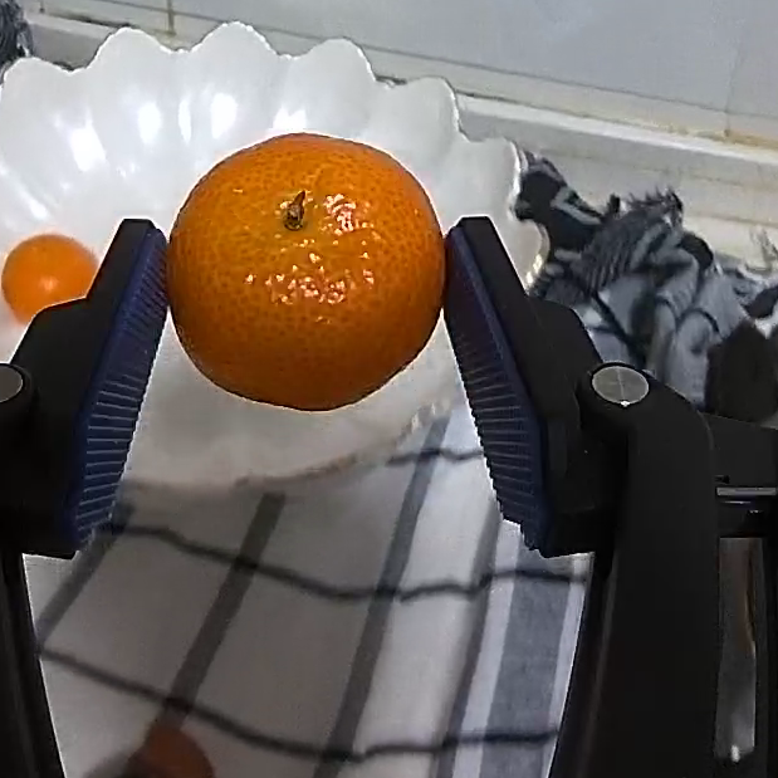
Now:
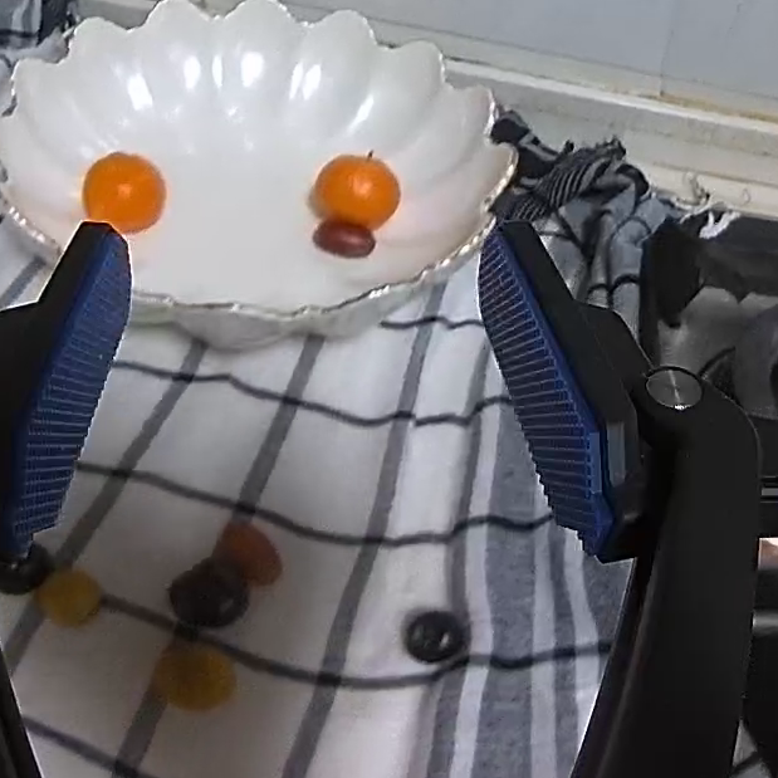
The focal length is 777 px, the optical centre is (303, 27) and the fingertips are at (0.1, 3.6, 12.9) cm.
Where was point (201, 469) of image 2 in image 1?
[126, 649]
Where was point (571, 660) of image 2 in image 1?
out of view
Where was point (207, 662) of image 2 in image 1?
out of view
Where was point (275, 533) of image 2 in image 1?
[213, 740]
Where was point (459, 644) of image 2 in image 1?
out of view
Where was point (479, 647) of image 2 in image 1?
out of view
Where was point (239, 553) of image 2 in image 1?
[163, 768]
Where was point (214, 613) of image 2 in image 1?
out of view
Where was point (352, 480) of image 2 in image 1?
[317, 671]
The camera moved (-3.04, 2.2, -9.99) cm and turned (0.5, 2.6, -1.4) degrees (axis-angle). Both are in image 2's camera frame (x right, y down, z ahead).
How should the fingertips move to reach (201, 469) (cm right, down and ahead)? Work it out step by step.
Match in image 1: (126, 649)
Lens distortion: too large to triangulate
Estimated depth ≈ 29.0 cm
Right of the camera ≈ -4.4 cm
Down from the camera ≈ 18.8 cm
From the fingertips = (right, down, depth) - fingertips = (-4.4, 18.8, 29.0) - (0.1, 3.6, 12.9) = (-4.5, 15.2, 16.1) cm
Between the fingers? no
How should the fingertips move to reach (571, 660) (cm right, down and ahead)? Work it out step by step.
Match in image 1: out of view, so can't triangulate
Estimated depth ≈ 19.6 cm
Right of the camera ≈ 9.6 cm
Down from the camera ≈ 22.7 cm
From the fingertips = (right, down, depth) - fingertips = (9.6, 22.7, 19.6) - (0.1, 3.6, 12.9) = (9.5, 19.1, 6.7) cm
Between the fingers? no
